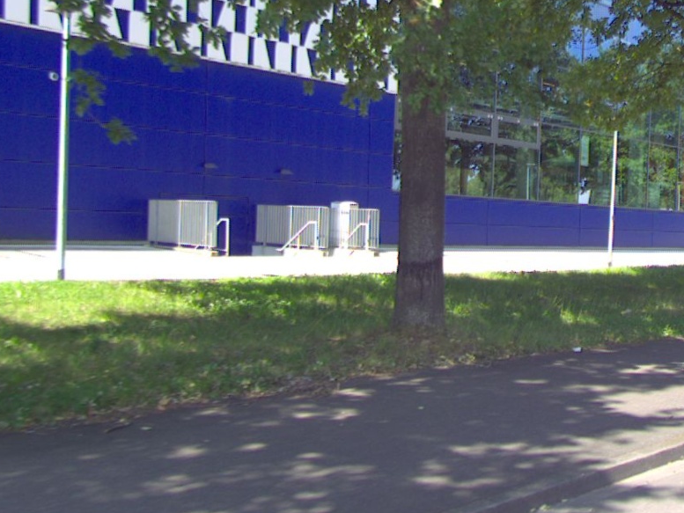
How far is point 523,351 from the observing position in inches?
387

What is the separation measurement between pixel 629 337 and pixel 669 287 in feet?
28.5

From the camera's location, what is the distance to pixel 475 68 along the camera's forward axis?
29.3 ft

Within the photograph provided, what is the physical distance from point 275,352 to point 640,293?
1126cm

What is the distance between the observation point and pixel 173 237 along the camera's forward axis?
21814 millimetres

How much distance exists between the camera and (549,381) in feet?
26.7

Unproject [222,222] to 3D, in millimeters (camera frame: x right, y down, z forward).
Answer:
(-3147, -895, 24133)

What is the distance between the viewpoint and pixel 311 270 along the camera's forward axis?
721 inches

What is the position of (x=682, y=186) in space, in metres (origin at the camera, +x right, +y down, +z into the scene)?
(22.11, -4.36, 54.36)

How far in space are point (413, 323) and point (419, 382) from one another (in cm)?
155

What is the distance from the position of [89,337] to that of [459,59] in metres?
4.76

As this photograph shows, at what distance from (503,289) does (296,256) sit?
26.6 feet

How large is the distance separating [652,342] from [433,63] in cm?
469

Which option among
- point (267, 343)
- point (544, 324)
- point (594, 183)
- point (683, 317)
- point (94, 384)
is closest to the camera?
point (94, 384)

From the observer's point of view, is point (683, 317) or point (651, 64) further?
point (651, 64)

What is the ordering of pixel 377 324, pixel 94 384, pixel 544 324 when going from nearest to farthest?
pixel 94 384
pixel 377 324
pixel 544 324

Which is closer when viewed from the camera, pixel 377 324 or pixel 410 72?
pixel 410 72

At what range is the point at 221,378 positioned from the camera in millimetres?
7522

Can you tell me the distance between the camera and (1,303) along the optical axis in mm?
11685

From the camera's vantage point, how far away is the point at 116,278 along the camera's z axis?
15.0m

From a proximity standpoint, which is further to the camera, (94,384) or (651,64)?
(651,64)

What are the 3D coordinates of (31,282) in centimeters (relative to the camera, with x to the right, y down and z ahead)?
(-434, 36, 1313)

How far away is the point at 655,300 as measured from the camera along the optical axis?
16.0 m
